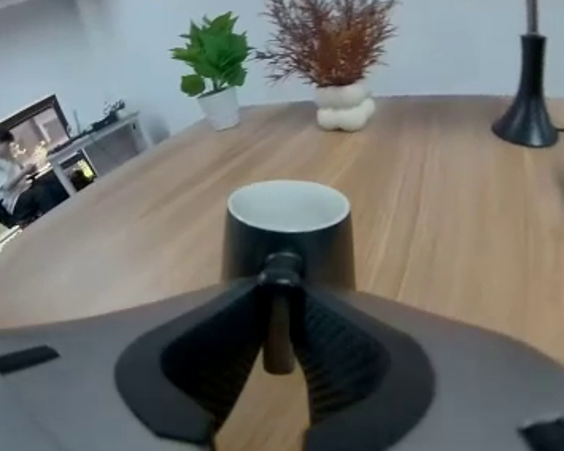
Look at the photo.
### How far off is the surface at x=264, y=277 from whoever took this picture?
4.2 inches

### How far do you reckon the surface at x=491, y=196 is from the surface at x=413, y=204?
3.2 inches

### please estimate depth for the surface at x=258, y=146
17.1 inches

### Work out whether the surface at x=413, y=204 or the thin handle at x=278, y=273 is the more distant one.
the surface at x=413, y=204

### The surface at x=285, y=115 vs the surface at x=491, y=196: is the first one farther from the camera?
yes

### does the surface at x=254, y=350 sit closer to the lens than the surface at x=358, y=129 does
yes

